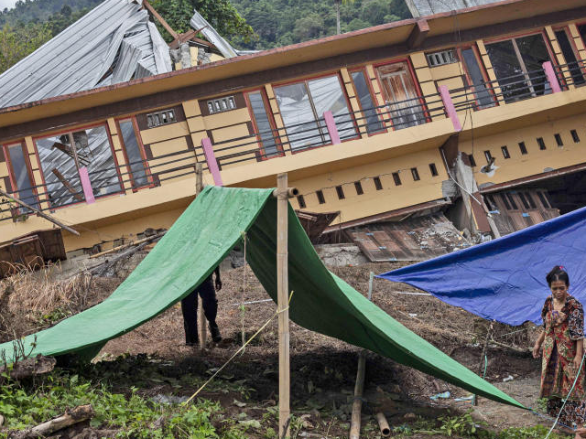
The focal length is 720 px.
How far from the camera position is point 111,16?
1999cm

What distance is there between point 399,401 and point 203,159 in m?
10.8

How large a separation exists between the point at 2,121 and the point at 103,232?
3499 mm

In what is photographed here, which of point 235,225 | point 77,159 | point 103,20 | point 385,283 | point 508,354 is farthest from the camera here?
point 103,20

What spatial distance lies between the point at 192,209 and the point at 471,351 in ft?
14.5

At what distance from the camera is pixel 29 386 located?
5.82 metres

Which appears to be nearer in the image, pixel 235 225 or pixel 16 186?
pixel 235 225

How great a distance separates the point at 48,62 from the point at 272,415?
50.2ft

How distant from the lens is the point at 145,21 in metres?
19.8

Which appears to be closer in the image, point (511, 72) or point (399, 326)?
point (399, 326)

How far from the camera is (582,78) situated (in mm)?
18947

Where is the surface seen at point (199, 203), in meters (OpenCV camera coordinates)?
(-0.95, -0.16, 7.31)

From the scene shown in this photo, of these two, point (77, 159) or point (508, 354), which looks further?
point (77, 159)

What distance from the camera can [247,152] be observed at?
16.1 meters

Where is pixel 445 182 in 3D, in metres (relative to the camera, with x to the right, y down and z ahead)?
(3.73, -0.91, 17.57)

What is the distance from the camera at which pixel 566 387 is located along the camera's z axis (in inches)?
260

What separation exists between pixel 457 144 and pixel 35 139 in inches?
399

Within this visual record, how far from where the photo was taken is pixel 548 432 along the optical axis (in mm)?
6045

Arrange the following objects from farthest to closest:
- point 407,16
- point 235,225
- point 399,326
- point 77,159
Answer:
point 407,16
point 77,159
point 399,326
point 235,225

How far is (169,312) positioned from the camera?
1094cm

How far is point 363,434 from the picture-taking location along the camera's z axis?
20.5ft

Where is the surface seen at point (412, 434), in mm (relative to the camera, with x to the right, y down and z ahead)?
(1039, 1873, 6330)

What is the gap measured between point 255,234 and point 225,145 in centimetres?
1102
